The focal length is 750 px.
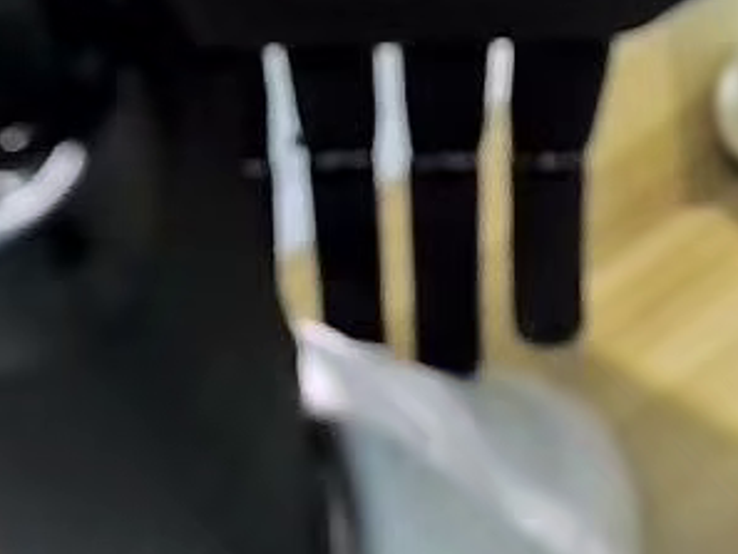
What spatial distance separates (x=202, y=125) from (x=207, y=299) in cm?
1.6

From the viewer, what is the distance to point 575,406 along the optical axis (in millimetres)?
133

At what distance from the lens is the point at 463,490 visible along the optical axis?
110 millimetres

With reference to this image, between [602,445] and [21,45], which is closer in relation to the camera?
[21,45]

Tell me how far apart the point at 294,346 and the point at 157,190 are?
0.036 meters

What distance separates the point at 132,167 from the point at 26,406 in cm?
2.2

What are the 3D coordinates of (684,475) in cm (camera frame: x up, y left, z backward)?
(-3.7, -6.0, -14.3)

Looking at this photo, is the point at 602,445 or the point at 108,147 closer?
the point at 108,147

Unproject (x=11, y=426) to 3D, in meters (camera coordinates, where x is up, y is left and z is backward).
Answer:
(-0.012, 0.030, -0.068)

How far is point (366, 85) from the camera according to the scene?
114mm

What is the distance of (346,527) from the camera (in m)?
0.105

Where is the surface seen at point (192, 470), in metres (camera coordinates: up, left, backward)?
(-0.019, 0.017, -0.080)

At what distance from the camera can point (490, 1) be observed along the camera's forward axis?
0.204 ft

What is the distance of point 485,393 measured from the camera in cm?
12.0

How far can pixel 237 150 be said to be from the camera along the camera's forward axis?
0.075 m

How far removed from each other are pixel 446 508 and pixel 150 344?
0.183 feet

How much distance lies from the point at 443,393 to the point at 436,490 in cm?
1.4

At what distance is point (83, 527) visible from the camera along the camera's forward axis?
0.259 ft

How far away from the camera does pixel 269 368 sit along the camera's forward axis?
8.6 cm

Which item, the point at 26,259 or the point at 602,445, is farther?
the point at 602,445
